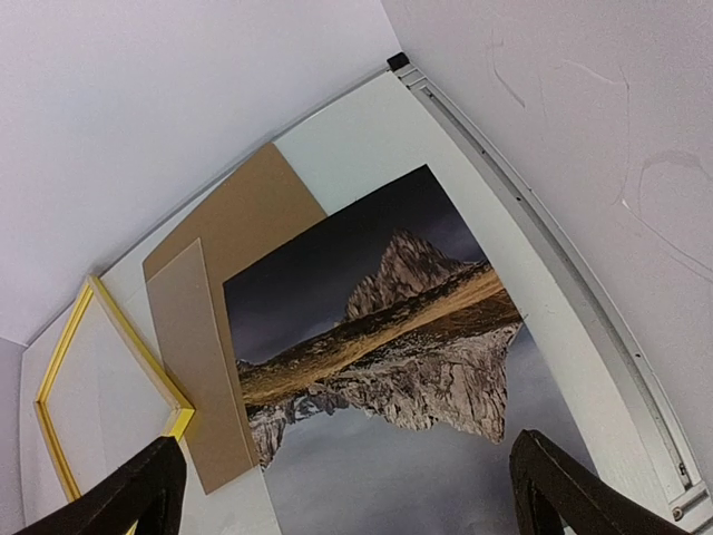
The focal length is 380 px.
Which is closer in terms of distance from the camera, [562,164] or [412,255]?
[562,164]

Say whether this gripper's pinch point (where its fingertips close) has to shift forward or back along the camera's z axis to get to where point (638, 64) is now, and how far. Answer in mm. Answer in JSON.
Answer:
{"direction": "forward", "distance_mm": 37}

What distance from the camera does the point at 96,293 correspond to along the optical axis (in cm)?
62.3

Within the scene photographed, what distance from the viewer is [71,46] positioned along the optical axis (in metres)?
0.35

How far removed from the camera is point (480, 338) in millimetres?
325

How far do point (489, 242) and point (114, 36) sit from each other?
1.715ft

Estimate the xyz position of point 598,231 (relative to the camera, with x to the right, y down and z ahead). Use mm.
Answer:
(201, -30, 263)

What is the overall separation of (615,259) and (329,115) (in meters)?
0.43

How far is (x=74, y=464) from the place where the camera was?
495 millimetres

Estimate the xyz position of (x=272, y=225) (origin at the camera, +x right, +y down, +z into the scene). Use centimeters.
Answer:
(-9.9, -5.5, 49.0)

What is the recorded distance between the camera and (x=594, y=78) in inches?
6.78

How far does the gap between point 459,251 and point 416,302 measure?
67mm

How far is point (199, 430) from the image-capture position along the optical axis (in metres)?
0.41

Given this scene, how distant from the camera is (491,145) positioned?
0.40m

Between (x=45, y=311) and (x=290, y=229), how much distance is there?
705 mm

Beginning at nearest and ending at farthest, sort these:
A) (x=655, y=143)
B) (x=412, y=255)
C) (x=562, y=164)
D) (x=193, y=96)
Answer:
1. (x=655, y=143)
2. (x=562, y=164)
3. (x=412, y=255)
4. (x=193, y=96)

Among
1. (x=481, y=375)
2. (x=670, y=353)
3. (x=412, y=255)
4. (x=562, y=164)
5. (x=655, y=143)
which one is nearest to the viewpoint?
(x=655, y=143)

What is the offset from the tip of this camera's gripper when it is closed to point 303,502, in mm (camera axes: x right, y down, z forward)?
(-43, 178, 234)

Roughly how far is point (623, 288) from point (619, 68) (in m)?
0.18

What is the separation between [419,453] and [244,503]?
0.20m

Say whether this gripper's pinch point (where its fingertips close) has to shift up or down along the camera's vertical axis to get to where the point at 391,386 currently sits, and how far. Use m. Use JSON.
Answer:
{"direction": "down", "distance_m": 0.057}

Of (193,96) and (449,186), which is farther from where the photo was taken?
(193,96)

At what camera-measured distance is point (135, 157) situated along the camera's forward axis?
20.80 inches

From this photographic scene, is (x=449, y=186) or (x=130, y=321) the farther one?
(x=130, y=321)

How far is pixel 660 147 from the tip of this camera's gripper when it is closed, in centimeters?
20.8

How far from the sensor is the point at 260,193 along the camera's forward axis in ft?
1.73

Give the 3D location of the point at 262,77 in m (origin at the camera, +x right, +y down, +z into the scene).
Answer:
(-0.127, -0.280, 0.507)
